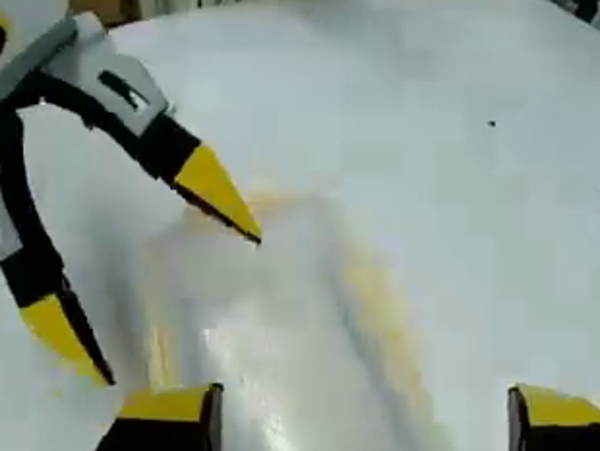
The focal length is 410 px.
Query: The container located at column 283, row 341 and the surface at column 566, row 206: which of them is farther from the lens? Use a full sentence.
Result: Between the container located at column 283, row 341 and the surface at column 566, row 206, the more distant from the lens is the surface at column 566, row 206.
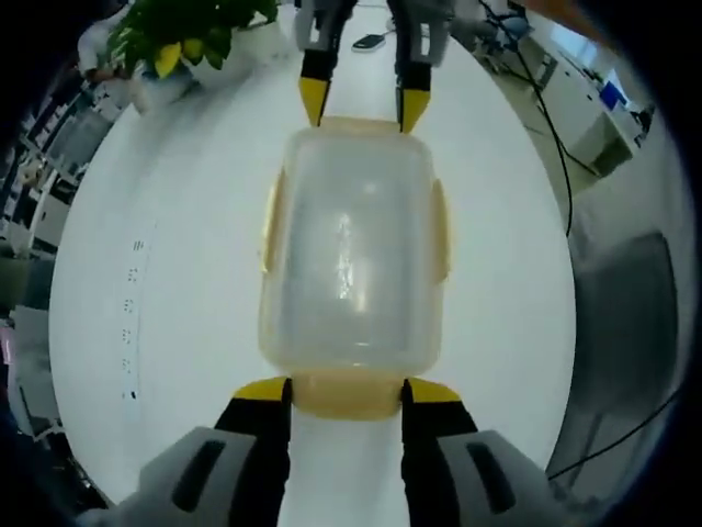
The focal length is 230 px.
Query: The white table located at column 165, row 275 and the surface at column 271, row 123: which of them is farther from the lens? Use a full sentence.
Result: Between the white table located at column 165, row 275 and the surface at column 271, row 123, the more distant from the lens is the surface at column 271, row 123.
